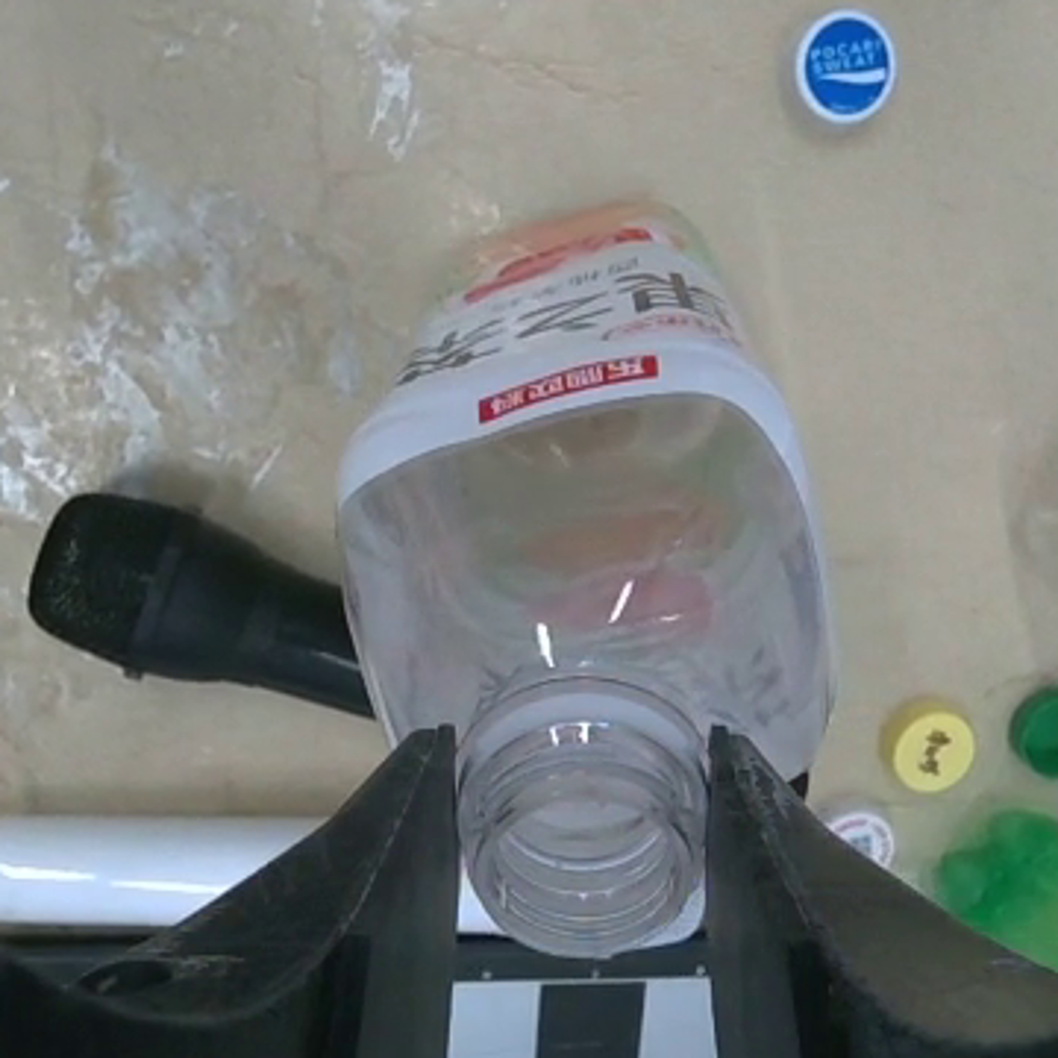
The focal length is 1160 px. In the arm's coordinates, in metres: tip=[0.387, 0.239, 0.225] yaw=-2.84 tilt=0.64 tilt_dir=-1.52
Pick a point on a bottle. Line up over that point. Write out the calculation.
Bottle: pixel (583, 545)
Going straight down, the gripper lands at: (585, 753)
Offset right in the image ≈ 0.003 m
Offset up in the image ≈ 0.023 m
Image right, in the arm's axes = (cos(yaw), sin(yaw)) = (cos(-2.84), sin(-2.84)) = (-0.955, -0.297)
Image up, in the arm's axes = (-sin(yaw), cos(yaw)) = (0.297, -0.955)
Move = offset right × image right + offset up × image up = 0.003 × (-0.955, -0.297) + 0.023 × (0.297, -0.955) = (0.004, -0.023) m
Target = tip + move = (0.387, 0.239) + (0.004, -0.023) = (0.391, 0.216) m
Distance to move = √(0.004² + (-0.023)²) = 0.023 m
Lined up before the move (within 0.02 m)? 0.023 ≥ 0.02, so no
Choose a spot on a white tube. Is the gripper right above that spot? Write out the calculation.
White tube: pixel (98, 874)
Going straight down, the gripper lands at: (585, 753)
Offset right in the image ≈ -0.110 m
Offset up in the image ≈ -0.104 m
Image right, in the arm's axes = (cos(yaw), sin(yaw)) = (cos(-2.84), sin(-2.84)) = (-0.955, -0.297)
Image up, in the arm's axes = (-sin(yaw), cos(yaw)) = (0.297, -0.955)
Move = offset right × image right + offset up × image up = -0.110 × (-0.955, -0.297) + (-0.104) × (0.297, -0.955) = (0.074, 0.132) m
Target = tip + move = (0.387, 0.239) + (0.074, 0.132) = (0.461, 0.371) m
Distance to move = √(0.074² + 0.132²) = 0.151 m
Lined up (within 0.02 m)? 0.151 ≥ 0.02, so no
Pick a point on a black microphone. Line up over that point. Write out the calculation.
Black microphone: pixel (145, 583)
Going straight down, the gripper lands at: (585, 753)
Offset right in the image ≈ -0.085 m
Offset up in the image ≈ -0.013 m (measured parallel to the ground, though from here the point appears above the landing spot)
Image right, in the arm's axes = (cos(yaw), sin(yaw)) = (cos(-2.84), sin(-2.84)) = (-0.955, -0.297)
Image up, in the arm's axes = (-sin(yaw), cos(yaw)) = (0.297, -0.955)
Move = offset right × image right + offset up × image up = -0.085 × (-0.955, -0.297) + (-0.013) × (0.297, -0.955) = (0.077, 0.038) m
Target = tip + move = (0.387, 0.239) + (0.077, 0.038) = (0.464, 0.277) m
Distance to move = √(0.077² + 0.038²) = 0.086 m
Lined up before the move (within 0.02 m)? 0.086 ≥ 0.02, so no
